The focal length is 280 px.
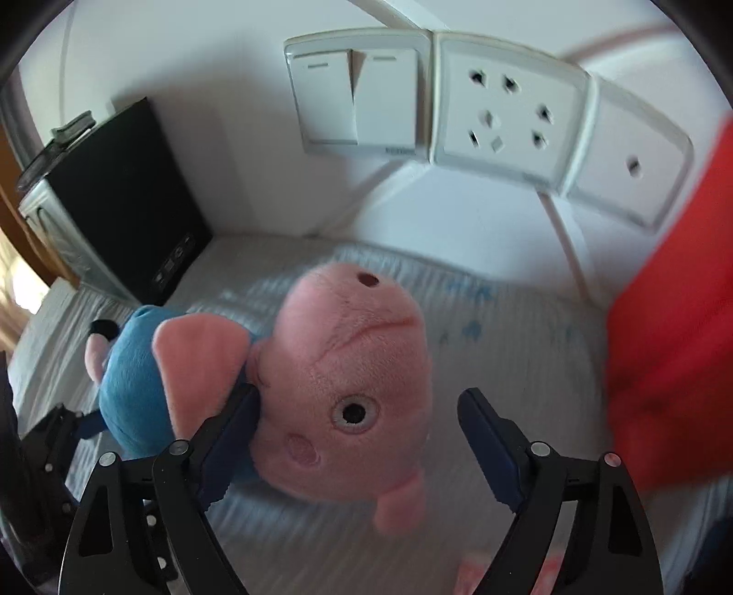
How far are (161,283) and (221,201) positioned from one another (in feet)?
0.333

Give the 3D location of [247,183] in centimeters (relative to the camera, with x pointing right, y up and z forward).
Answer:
(-10.2, 11.6, 22.3)

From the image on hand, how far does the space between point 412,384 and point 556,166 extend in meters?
0.161

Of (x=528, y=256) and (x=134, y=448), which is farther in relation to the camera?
(x=528, y=256)

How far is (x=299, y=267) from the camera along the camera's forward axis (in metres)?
0.233

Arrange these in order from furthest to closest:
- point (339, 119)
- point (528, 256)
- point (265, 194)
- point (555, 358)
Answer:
point (265, 194), point (528, 256), point (555, 358), point (339, 119)

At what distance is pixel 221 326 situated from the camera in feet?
0.373

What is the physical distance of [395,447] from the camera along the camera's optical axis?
9.6cm

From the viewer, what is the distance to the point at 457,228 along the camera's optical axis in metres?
0.206

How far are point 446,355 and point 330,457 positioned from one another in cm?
11.6

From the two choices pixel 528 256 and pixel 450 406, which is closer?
pixel 450 406

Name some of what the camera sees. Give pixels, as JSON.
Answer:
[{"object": "red bag", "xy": [678, 330]}]

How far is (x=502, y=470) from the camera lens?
6.8 centimetres

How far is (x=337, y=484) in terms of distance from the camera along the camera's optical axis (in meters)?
0.095

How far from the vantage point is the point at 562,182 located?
5.38 inches

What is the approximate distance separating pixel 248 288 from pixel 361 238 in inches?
4.21

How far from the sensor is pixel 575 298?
0.686ft

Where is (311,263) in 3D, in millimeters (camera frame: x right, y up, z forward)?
(-42, 40, 234)
